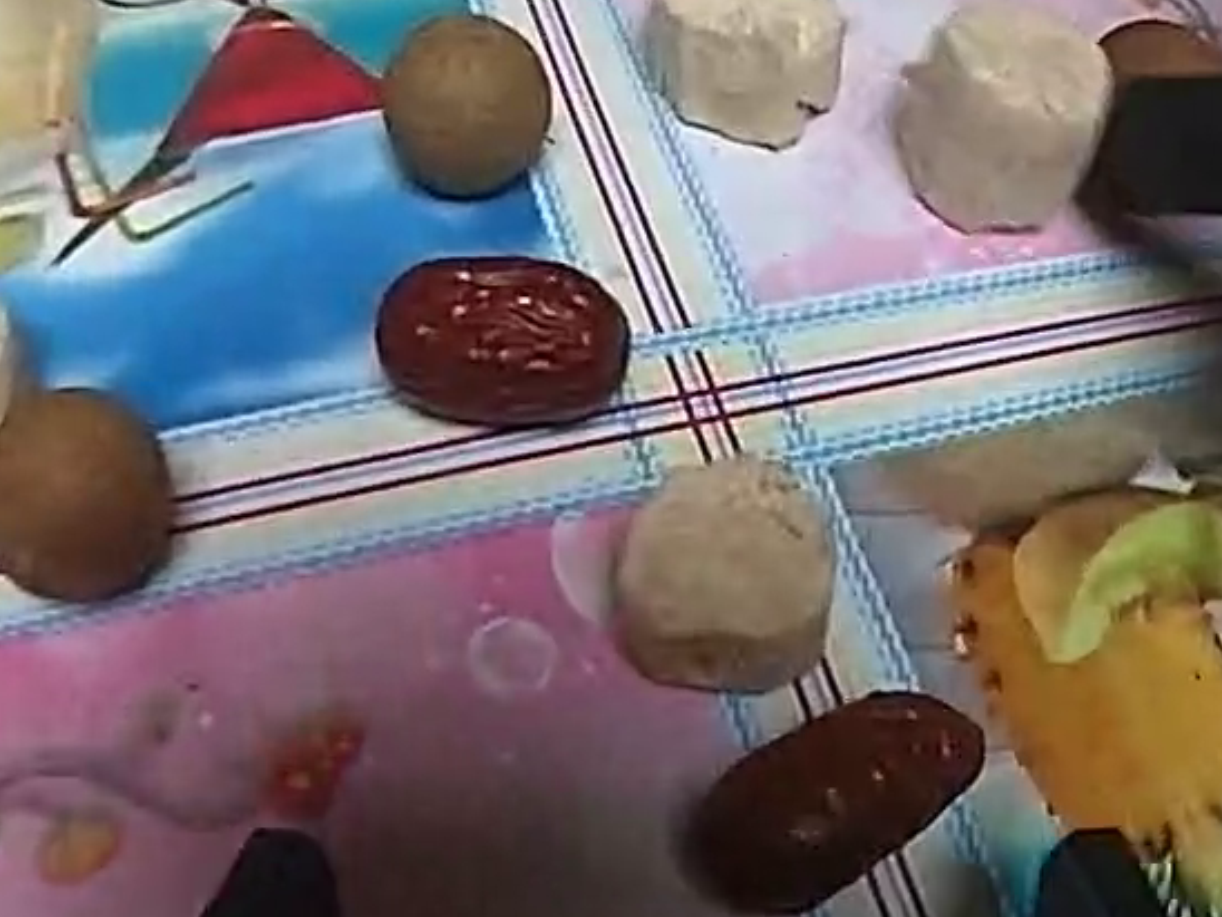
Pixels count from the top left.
1. Which direction should the round brown nut at (68,478) be nudged, right or left, to bring it sideways toward the dark red date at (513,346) in the picture?
right
2. Which way should the wrist shift in the image, right or left, to go from hovering above the round brown nut at (68,478) to hovering above the dark red date?
right
